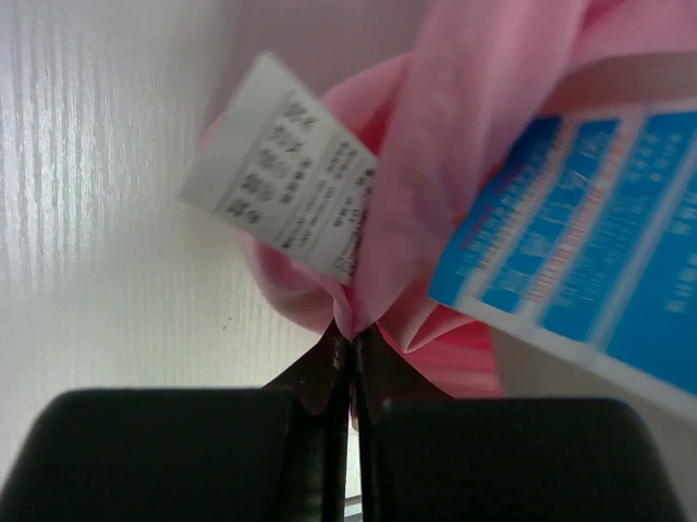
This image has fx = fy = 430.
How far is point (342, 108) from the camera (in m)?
0.145
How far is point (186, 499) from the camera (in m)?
0.030
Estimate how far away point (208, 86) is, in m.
0.153
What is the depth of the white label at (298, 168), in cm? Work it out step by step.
Real size: about 4.1 cm
Endpoints: (259, 239), (330, 113)
Size in pixels = sqrt((330 - 259)^2 + (239 - 113)^2) = 145 px
Depth = focal length * real size / size in pixels = 430 * 4.1 / 145 = 12.2 cm
